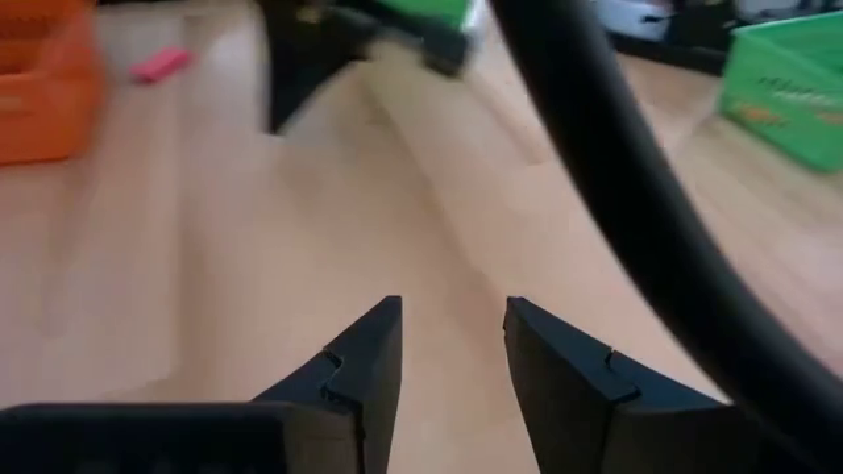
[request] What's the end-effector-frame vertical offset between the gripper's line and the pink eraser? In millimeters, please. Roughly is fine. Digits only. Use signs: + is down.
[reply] -72
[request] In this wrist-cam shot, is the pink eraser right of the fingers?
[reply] No
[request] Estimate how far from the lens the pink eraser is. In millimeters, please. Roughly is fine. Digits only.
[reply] 338
